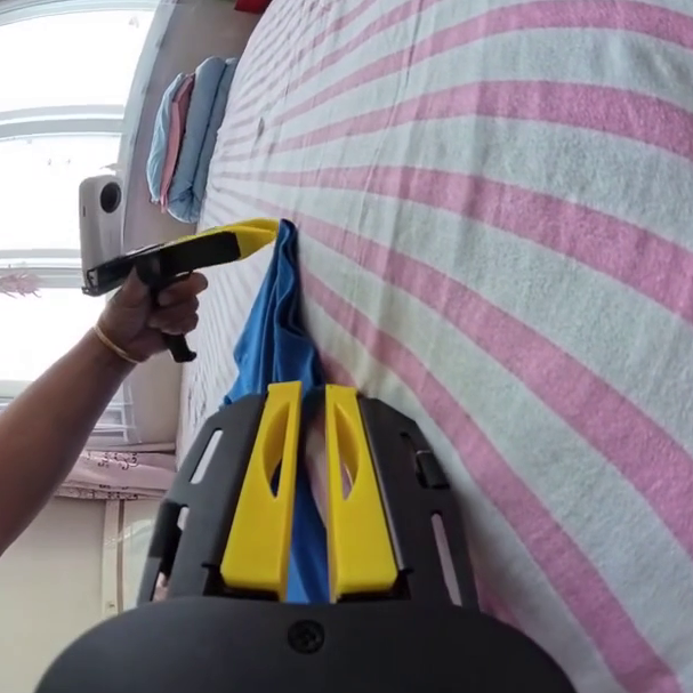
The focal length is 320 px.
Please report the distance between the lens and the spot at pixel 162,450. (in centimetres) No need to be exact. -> 217 centimetres
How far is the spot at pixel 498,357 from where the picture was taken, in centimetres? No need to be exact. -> 11 centimetres
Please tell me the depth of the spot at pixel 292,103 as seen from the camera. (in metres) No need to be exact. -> 0.33 metres
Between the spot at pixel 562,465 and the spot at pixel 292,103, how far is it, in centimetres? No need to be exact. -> 44 centimetres
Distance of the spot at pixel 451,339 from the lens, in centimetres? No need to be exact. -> 13 centimetres
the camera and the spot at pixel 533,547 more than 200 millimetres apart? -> no
